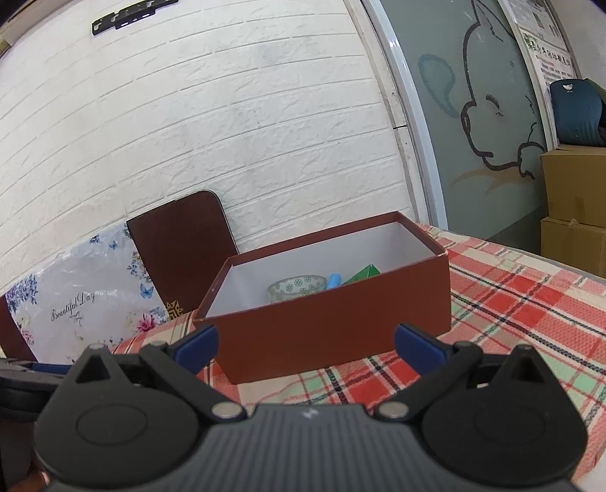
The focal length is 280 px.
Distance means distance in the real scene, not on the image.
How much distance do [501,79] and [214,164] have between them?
1084 mm

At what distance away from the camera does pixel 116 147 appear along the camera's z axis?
0.472m

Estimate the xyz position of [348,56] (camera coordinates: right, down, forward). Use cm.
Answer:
(10.0, -52.9, 58.4)

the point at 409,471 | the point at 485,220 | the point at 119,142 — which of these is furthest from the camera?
the point at 485,220

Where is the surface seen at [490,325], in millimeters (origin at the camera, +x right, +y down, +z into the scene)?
(203, 72, 264)

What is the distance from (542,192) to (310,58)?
113.5 cm

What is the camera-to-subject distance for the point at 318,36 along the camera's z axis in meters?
0.548

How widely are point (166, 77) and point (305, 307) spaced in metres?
0.587

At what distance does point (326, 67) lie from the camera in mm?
575

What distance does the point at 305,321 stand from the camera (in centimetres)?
27.7

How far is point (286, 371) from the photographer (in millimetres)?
311

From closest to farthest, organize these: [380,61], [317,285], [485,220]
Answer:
[317,285]
[380,61]
[485,220]

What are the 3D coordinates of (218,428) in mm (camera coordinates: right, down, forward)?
(-19, 34, 48)

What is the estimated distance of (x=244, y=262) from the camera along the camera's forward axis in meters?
0.443

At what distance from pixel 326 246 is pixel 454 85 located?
71.6 centimetres

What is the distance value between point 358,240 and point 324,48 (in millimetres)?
521

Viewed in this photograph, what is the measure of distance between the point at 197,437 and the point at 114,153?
25.54 inches

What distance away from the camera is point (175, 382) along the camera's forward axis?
6.5 cm

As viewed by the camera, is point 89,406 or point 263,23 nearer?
point 89,406

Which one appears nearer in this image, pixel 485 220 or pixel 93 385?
pixel 93 385

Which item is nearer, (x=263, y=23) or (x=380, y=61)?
(x=263, y=23)

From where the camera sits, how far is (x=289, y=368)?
0.308 metres

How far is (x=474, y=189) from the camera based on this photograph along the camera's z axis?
770mm
